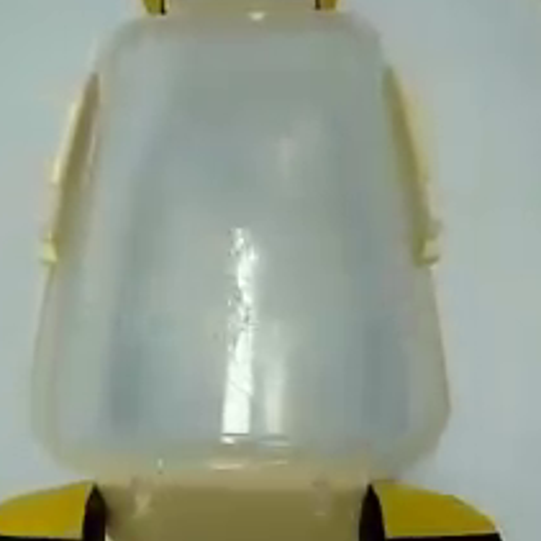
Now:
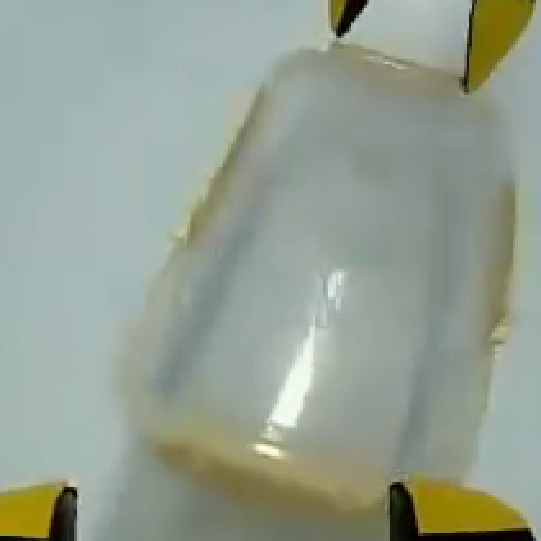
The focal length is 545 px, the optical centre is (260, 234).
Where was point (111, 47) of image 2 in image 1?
out of view
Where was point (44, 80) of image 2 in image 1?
out of view
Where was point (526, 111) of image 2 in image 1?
[400, 11]
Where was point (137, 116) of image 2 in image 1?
[10, 146]
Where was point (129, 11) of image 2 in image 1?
out of view
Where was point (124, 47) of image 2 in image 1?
out of view
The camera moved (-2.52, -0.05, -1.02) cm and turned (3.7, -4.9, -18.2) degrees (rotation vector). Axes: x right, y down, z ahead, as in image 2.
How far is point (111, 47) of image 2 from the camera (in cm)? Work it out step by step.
Match in image 1: out of view, so can't triangulate
Estimated depth ≈ 34.3 cm
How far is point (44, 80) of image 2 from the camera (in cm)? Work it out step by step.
Match in image 1: out of view, so can't triangulate
Estimated depth ≈ 32.5 cm
